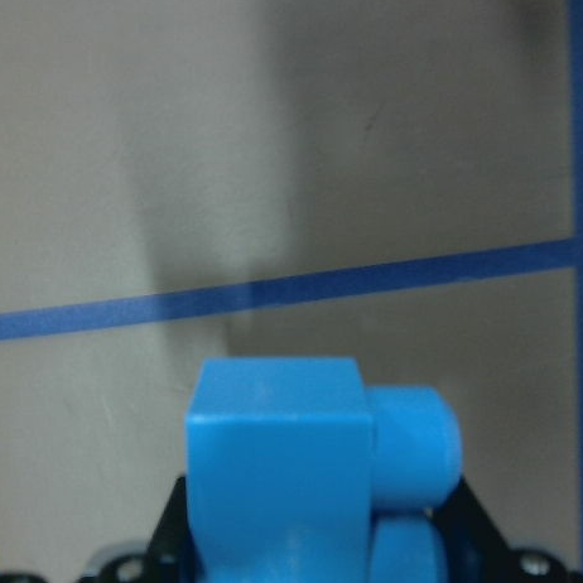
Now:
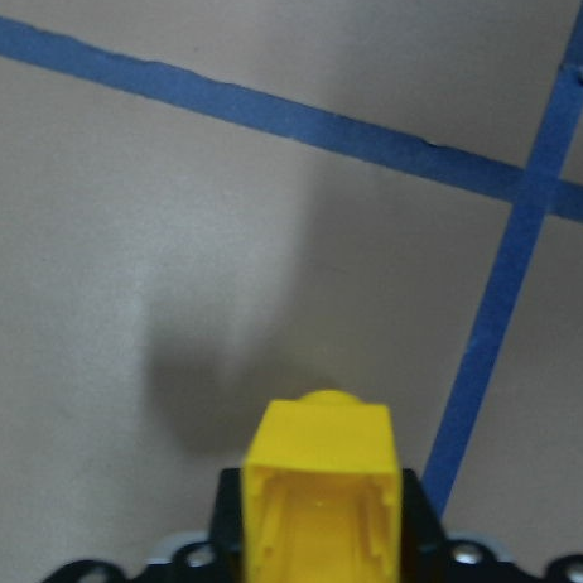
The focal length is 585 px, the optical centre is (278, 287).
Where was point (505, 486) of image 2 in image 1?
out of view
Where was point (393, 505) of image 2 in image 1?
moved
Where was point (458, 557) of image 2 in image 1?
on the gripper
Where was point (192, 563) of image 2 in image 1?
on the gripper
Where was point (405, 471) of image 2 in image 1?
on the gripper
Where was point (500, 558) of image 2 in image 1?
on the gripper
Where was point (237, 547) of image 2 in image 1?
on the gripper
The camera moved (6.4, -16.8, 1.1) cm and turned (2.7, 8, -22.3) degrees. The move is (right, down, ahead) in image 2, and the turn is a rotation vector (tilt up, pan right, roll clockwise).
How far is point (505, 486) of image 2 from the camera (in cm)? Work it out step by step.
In image 1: out of view, so can't triangulate
Estimated depth ≈ 18.2 cm
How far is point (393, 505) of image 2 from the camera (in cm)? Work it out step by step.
In image 1: it moved, so can't triangulate
Estimated depth ≈ 12.5 cm
